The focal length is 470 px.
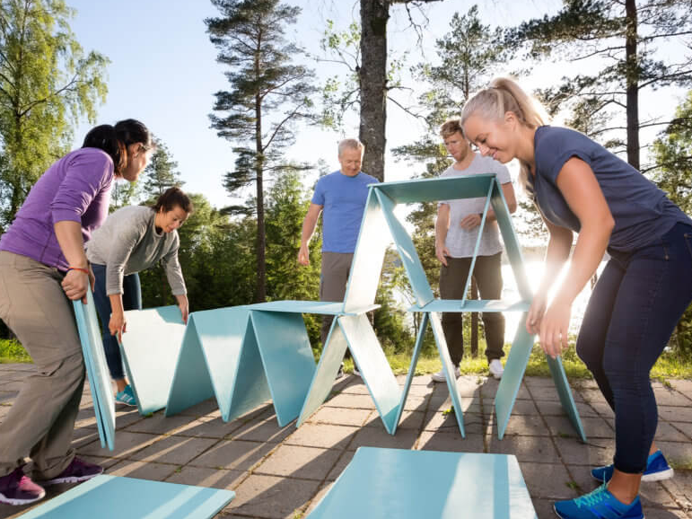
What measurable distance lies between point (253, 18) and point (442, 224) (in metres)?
15.5

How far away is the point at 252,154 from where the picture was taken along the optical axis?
17.9m

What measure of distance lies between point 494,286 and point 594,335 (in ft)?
6.24

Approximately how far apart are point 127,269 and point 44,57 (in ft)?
51.0

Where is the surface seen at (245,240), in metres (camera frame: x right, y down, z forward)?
(-6.17, -1.19, 29.43)

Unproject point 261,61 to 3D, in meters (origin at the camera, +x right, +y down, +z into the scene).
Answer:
(-3.00, -7.11, 17.18)

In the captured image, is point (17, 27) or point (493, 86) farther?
point (17, 27)

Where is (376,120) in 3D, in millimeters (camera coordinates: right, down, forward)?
(381, -1695, 5793)

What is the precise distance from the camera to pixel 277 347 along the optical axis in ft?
10.7

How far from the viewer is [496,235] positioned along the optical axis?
12.8 ft

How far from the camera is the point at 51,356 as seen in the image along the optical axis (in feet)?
7.19

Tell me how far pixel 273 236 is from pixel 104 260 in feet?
72.6

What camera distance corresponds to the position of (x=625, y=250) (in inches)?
71.4

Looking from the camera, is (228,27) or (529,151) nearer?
(529,151)

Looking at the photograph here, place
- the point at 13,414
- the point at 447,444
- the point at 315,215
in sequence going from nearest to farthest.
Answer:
1. the point at 13,414
2. the point at 447,444
3. the point at 315,215

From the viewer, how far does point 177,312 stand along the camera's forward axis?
157 inches

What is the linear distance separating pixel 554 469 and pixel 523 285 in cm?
100

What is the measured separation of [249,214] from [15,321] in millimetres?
19054

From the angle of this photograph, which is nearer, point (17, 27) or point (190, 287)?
point (17, 27)

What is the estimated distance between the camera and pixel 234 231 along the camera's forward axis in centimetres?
2923

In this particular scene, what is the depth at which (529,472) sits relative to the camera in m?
2.32

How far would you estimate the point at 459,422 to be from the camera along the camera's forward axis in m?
2.76

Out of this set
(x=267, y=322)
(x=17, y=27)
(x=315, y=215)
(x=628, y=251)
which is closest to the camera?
(x=628, y=251)
